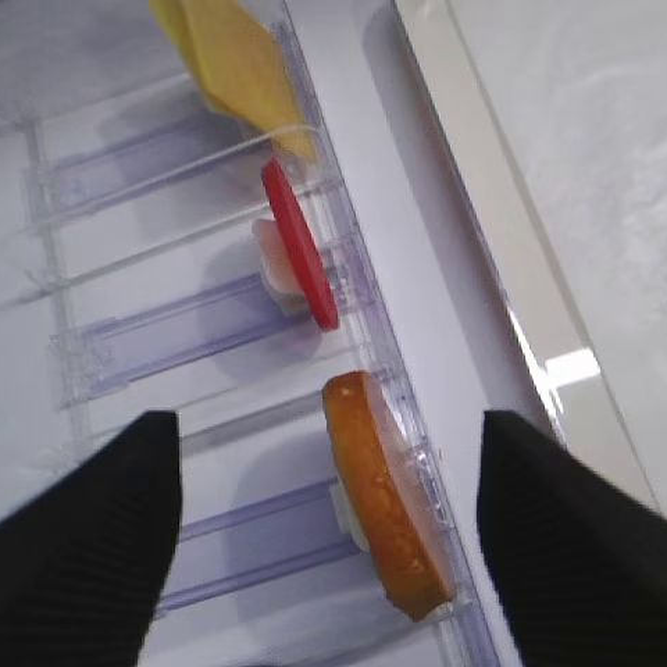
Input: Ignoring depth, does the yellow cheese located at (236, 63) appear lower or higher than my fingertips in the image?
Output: higher
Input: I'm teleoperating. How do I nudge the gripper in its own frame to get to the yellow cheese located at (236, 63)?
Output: 4.3 cm left; 5.7 cm up; 25.3 cm forward
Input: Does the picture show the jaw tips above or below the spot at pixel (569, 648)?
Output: above
